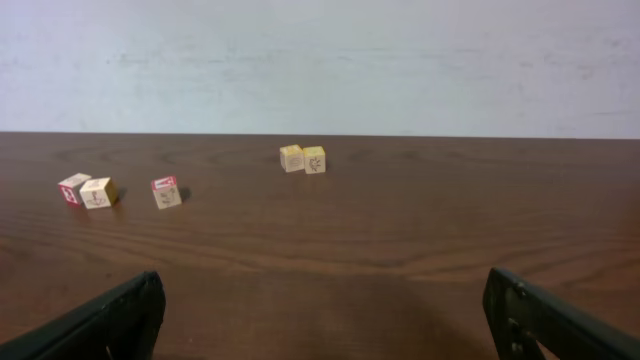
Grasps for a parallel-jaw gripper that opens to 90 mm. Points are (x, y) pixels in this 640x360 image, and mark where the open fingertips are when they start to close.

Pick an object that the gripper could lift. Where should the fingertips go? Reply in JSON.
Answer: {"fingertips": [[137, 204], [197, 190]]}

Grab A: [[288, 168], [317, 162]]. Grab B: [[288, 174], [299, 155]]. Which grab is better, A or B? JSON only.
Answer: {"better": "B", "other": "too_narrow"}

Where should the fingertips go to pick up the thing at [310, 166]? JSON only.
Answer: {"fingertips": [[273, 164], [331, 162]]}

